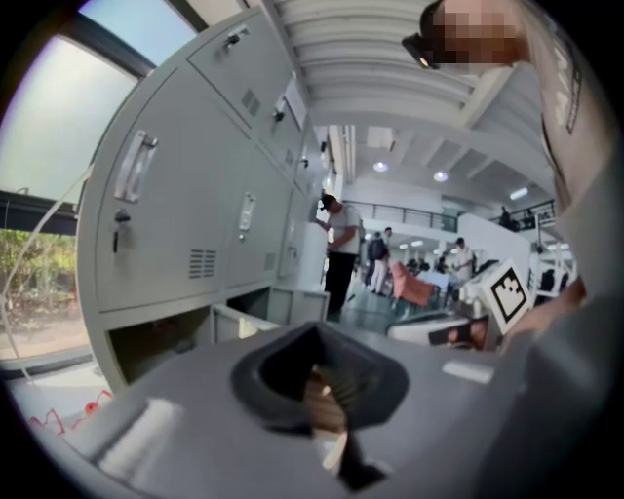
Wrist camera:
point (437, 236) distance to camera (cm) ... 508
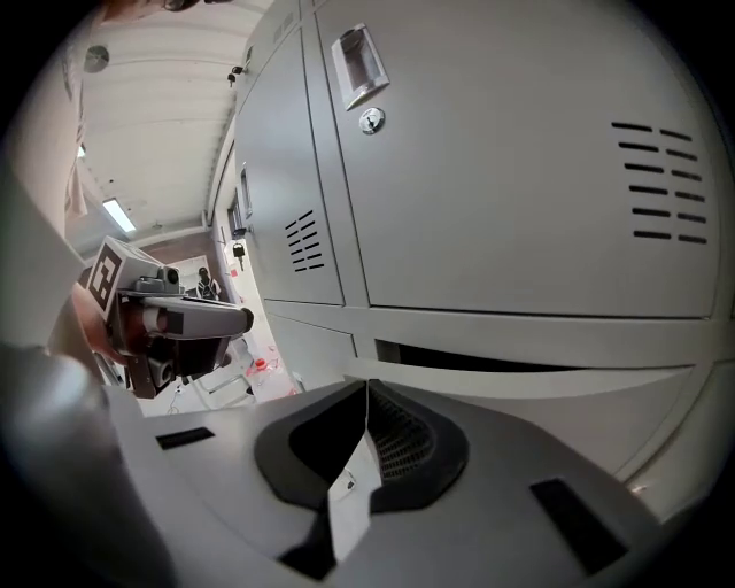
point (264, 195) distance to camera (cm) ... 22
